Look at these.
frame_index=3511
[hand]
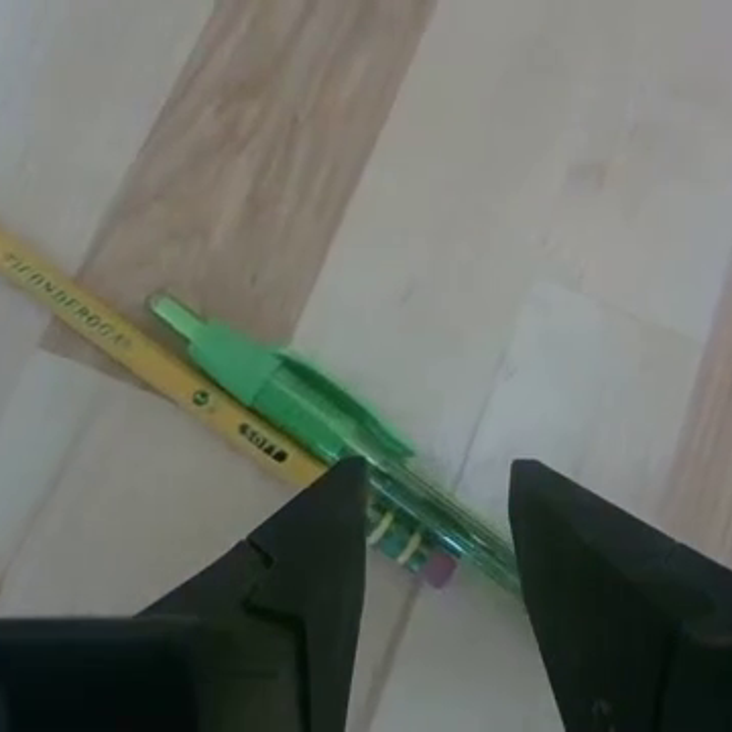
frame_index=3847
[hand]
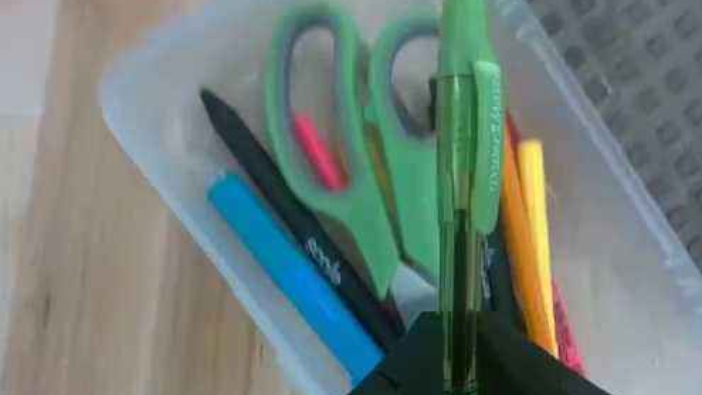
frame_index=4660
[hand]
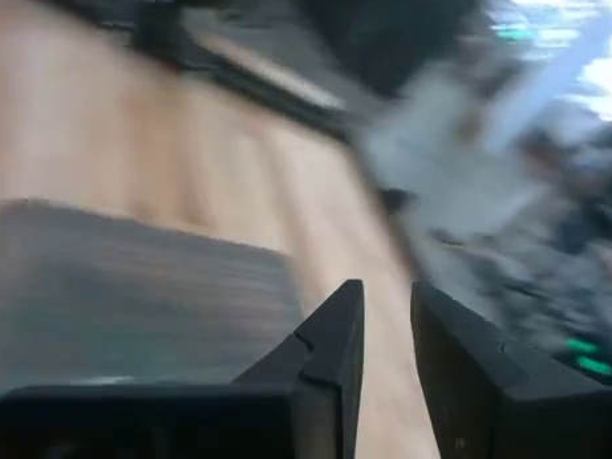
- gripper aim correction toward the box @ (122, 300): Left 139 mm, down 71 mm
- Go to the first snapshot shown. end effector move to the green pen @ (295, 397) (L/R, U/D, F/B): Left 27 mm, up 5 mm, forward 24 mm
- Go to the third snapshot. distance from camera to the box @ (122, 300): 244 mm
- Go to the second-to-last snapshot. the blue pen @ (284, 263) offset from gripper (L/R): Left 52 mm
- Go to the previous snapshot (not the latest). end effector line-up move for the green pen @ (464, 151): Right 1 mm, up 42 mm
